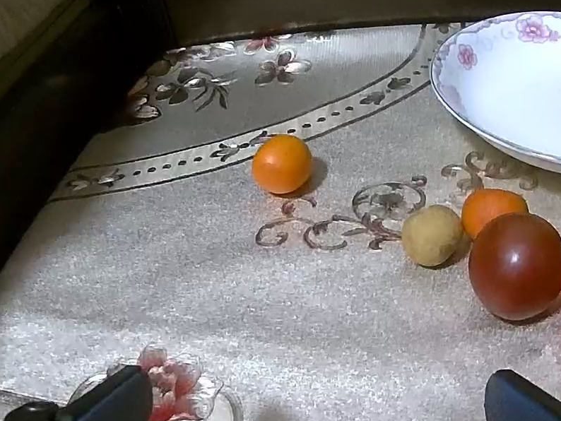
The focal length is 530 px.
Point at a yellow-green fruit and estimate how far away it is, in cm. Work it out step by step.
Pixel: (431, 234)
Edge pixels: (409, 257), (454, 212)
Span in pixels = √((454 - 409)² + (257 - 212)²) = 64 px
Actual span ≈ 2.9 cm
Depth = focal length × actual span / span in pixels = 530 × 2.9 / 64 = 24.0 cm
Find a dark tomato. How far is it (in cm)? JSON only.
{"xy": [518, 259], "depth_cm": 19.1}
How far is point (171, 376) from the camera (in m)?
0.215
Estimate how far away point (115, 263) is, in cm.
27.0
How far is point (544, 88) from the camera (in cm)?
31.0
